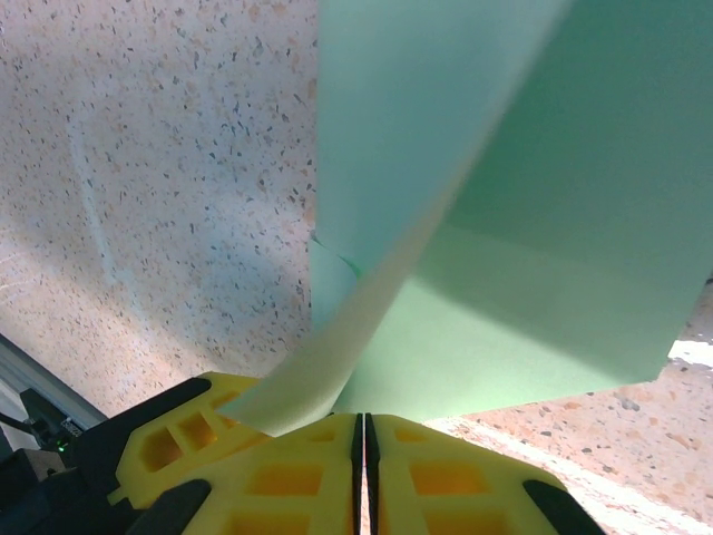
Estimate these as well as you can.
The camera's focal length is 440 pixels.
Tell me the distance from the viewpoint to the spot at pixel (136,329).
23.7 centimetres, roughly.
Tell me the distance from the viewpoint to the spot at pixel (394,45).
9.9 centimetres, roughly.
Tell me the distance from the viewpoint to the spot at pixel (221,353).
19.7 centimetres, roughly.
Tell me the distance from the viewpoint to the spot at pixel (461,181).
10.2 centimetres, roughly.
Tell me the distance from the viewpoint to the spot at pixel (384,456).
6.9 centimetres, roughly.
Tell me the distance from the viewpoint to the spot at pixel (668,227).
8.3 centimetres, roughly.
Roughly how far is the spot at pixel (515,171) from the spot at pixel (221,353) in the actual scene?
15.2 centimetres or so.
